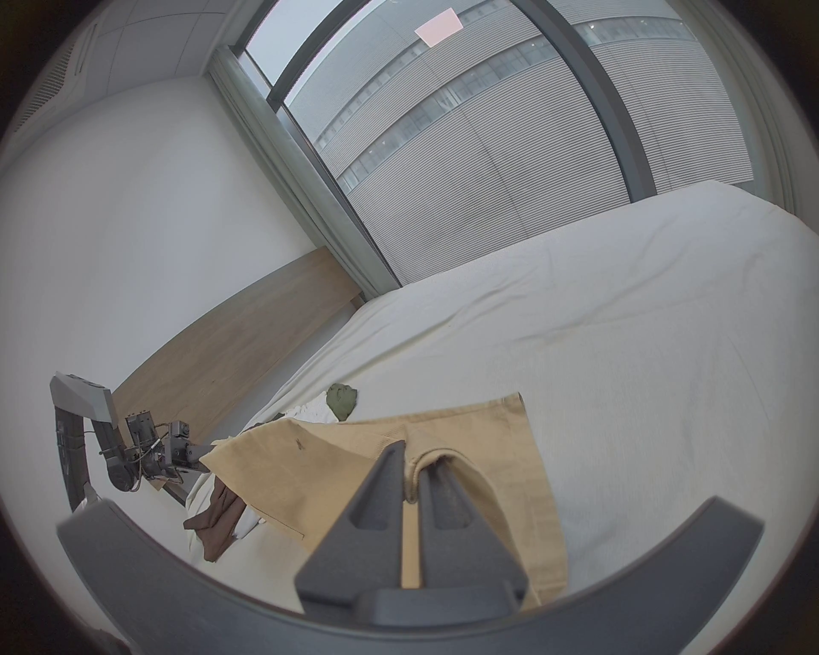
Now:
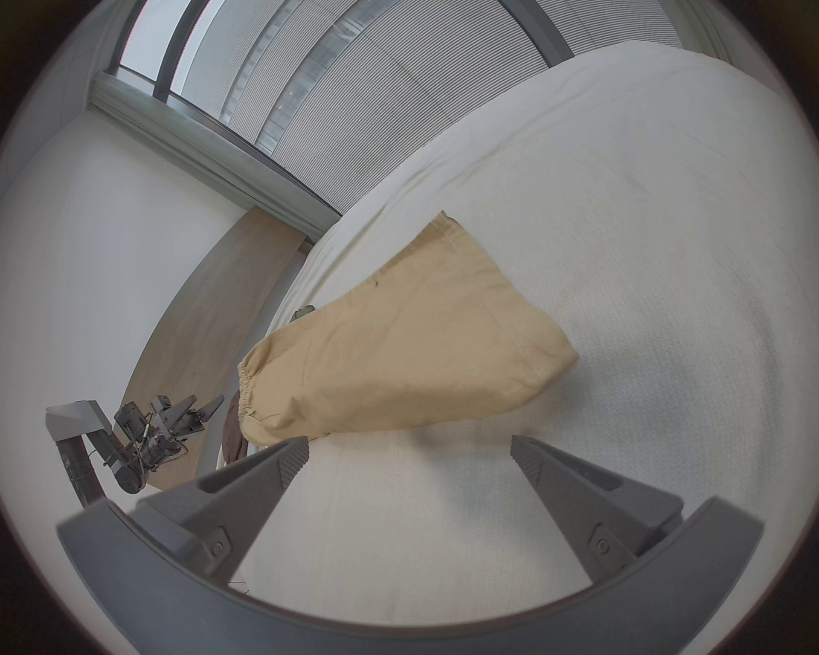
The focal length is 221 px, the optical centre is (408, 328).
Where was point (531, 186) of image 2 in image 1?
[605, 401]
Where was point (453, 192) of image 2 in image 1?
[529, 356]
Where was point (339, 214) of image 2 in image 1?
[399, 283]
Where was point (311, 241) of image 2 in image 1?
[364, 297]
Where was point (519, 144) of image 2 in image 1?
[603, 326]
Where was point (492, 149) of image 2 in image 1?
[575, 316]
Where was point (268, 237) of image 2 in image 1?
[327, 280]
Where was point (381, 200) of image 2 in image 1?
[448, 301]
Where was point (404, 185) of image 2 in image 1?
[475, 300]
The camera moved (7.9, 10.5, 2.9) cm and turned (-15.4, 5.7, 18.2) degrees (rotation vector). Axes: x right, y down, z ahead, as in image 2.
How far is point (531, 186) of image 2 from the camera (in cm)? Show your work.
Match in image 1: (605, 401)
Lens distortion: too large to triangulate
Estimated depth: about 18.6 cm
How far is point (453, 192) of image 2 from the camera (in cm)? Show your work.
Match in image 1: (529, 356)
Lens distortion: too large to triangulate
Estimated depth: about 29.7 cm
